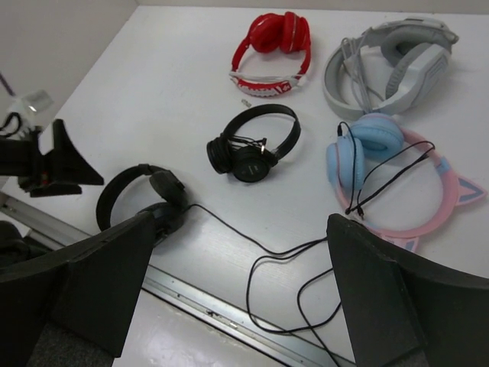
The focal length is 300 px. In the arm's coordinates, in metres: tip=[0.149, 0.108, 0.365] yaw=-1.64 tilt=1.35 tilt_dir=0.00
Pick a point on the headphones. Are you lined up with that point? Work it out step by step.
Headphones: pixel (250, 162)
Where the gripper would land if lowered straight down: (315, 296)
Offset right in the image ≈ -0.088 m
Offset up in the image ≈ 0.217 m
Image right, in the arm's axes = (cos(yaw), sin(yaw)) = (cos(-1.64), sin(-1.64)) = (-0.069, -0.998)
Image up, in the arm's axes = (-sin(yaw), cos(yaw)) = (0.998, -0.069)
Move = offset right · image right + offset up · image up = -0.088 · (-0.069, -0.998) + 0.217 · (0.998, -0.069) = (0.223, 0.073) m
Goal = tip + move = (0.149, 0.108) + (0.223, 0.073) = (0.372, 0.181) m
Length of the move = √(0.223² + 0.073²) = 0.235 m
Lined up (within 0.02 m)? 0.235 ≥ 0.02, so no
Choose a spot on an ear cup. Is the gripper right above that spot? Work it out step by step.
Ear cup: pixel (380, 137)
Where the gripper would land if lowered straight down: (315, 296)
Offset right in the image ≈ 0.127 m
Offset up in the image ≈ 0.222 m
Image right, in the arm's axes = (cos(yaw), sin(yaw)) = (cos(-1.64), sin(-1.64)) = (-0.069, -0.998)
Image up, in the arm's axes = (-sin(yaw), cos(yaw)) = (0.998, -0.069)
Move = offset right · image right + offset up · image up = 0.127 · (-0.069, -0.998) + 0.222 · (0.998, -0.069) = (0.213, -0.142) m
Goal = tip + move = (0.149, 0.108) + (0.213, -0.142) = (0.362, -0.034) m
Length of the move = √(0.213² + (-0.142)²) = 0.256 m
Lined up (within 0.02 m)? 0.256 ≥ 0.02, so no
